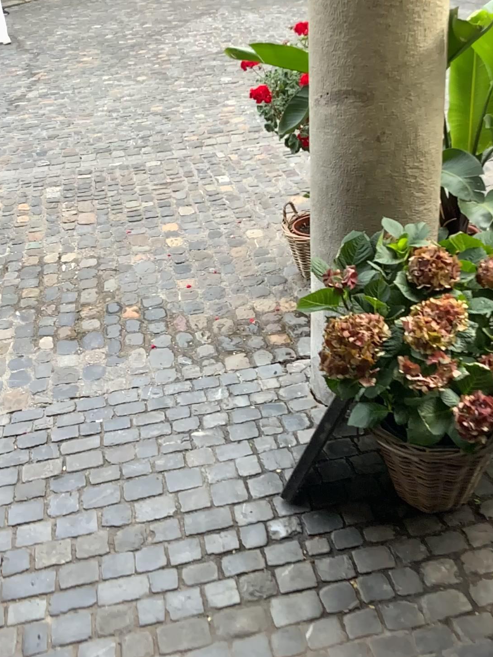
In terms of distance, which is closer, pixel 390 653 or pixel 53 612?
pixel 390 653

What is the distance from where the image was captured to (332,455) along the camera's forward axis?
86.0 inches

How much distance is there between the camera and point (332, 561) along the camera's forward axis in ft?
6.10

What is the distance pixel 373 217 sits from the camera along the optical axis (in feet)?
6.65

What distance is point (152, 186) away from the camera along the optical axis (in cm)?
449

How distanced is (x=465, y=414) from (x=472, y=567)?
503mm

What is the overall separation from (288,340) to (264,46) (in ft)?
3.62

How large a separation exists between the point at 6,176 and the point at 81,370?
103 inches

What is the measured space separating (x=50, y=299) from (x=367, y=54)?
2.00 meters

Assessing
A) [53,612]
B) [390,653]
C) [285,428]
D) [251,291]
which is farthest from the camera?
[251,291]

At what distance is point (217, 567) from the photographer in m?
1.87

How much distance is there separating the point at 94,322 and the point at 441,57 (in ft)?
5.90

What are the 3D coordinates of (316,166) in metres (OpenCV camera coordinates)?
(0.20, -0.47, 2.07)

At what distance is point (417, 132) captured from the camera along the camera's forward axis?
1962 mm

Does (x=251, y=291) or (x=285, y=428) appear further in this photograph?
(x=251, y=291)

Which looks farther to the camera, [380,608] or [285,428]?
[285,428]

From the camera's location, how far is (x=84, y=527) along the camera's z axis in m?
2.03

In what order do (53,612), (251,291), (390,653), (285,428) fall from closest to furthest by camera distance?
1. (390,653)
2. (53,612)
3. (285,428)
4. (251,291)

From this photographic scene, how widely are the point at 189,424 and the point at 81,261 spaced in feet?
5.01

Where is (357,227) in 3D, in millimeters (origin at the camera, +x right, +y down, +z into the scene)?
(314, -288, 2047)

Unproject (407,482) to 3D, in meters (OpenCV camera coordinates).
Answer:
(0.43, 0.41, 1.93)

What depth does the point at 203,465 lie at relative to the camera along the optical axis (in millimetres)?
2230

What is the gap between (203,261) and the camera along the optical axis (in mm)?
3526
